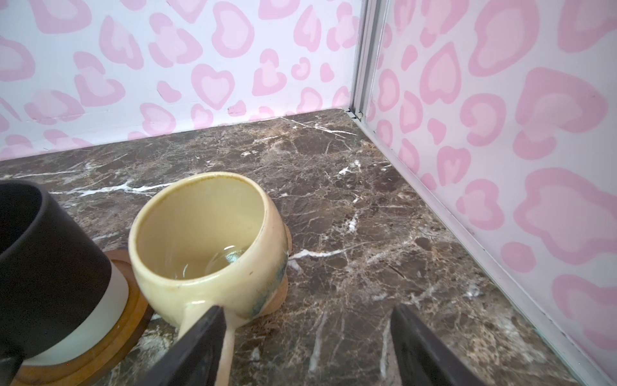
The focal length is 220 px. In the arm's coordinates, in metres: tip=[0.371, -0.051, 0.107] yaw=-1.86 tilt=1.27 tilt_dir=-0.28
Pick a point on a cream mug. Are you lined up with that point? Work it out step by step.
Cream mug: pixel (228, 216)
Going straight down, the gripper lands at: (308, 366)
Error right in the picture ≈ -0.067 m
Error up in the picture ≈ 0.093 m
Picture right, in the arm's axes = (cos(yaw), sin(yaw)) = (cos(-1.86), sin(-1.86)) = (-0.285, -0.958)
Picture up, in the arm's axes = (-sin(yaw), cos(yaw)) = (0.958, -0.285)
Move = error right · picture right + error up · picture up = -0.067 · (-0.285, -0.958) + 0.093 · (0.958, -0.285) = (0.108, 0.038) m
New position = tip + move = (0.371, -0.051) + (0.108, 0.038) = (0.479, -0.013) m
Length of the move = √(0.108² + 0.038²) = 0.114 m
Lined up (within 0.02 m)? 0.114 ≥ 0.02, so no
